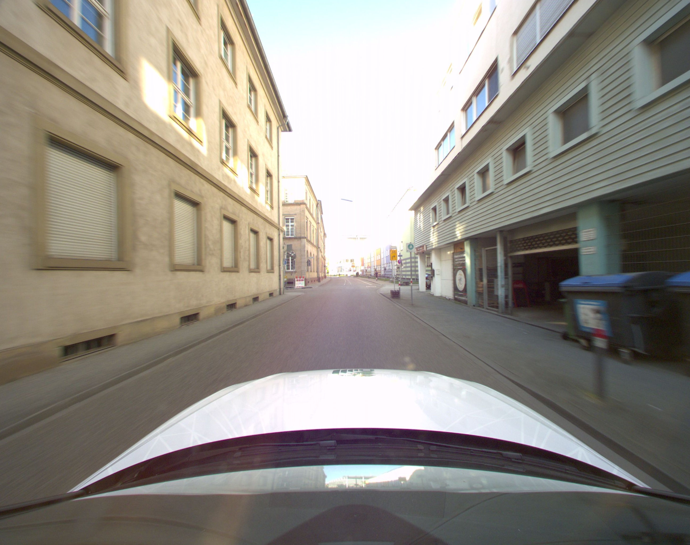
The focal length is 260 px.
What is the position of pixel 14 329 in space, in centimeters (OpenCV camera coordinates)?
(-488, 84, 376)

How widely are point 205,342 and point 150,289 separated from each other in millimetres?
1809

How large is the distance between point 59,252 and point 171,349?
271cm

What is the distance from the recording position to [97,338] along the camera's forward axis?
4.93 metres

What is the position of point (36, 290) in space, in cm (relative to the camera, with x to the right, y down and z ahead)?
(-491, 30, 404)

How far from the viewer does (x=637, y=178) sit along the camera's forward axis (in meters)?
4.54

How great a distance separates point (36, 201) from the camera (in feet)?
13.3

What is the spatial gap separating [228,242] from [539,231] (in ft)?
37.2

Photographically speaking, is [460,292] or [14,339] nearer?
[14,339]

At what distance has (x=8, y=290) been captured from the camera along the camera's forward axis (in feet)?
12.2

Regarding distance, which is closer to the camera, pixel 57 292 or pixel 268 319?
pixel 57 292

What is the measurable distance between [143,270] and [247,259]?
6495mm

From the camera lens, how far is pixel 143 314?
6.03 metres

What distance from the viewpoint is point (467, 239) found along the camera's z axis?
449 inches

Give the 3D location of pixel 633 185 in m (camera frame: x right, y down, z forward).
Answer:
(5.08, -1.51, 4.63)

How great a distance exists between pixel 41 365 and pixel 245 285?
8.15 meters

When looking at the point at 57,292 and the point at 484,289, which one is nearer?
the point at 57,292

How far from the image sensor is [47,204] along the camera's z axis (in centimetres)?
420

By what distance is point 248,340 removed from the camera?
676cm

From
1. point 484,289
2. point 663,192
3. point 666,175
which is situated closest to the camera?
point 666,175

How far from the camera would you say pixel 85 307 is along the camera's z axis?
4745 mm

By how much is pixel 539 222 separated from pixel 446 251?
25.0ft

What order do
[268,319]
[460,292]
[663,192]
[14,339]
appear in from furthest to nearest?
1. [460,292]
2. [268,319]
3. [663,192]
4. [14,339]
